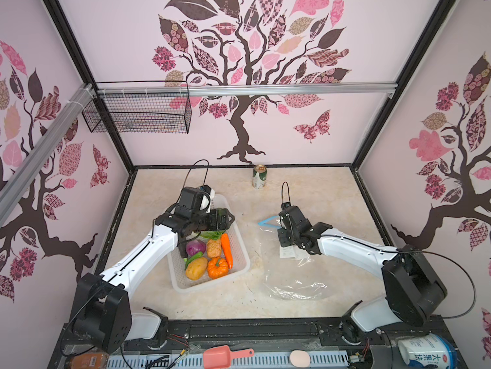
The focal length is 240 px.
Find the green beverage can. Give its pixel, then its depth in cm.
(259, 176), 106.7 cm
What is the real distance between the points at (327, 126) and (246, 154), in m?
0.41
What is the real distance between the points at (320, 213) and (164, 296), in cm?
71.8
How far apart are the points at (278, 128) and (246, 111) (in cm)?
17.9
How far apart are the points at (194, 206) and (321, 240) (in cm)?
34.8
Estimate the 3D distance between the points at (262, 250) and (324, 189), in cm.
45.6
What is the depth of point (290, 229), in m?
0.70
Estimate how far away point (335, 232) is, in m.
0.61
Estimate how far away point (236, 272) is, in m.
0.79
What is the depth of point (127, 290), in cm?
44.1
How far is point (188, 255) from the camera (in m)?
0.90
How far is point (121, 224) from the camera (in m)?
1.03
